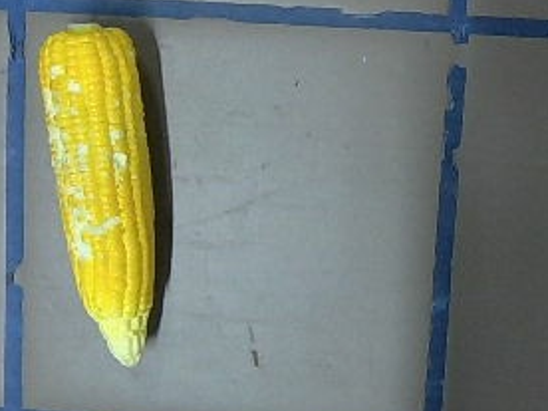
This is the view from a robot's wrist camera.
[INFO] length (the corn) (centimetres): 18
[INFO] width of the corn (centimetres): 5
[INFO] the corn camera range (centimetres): 46
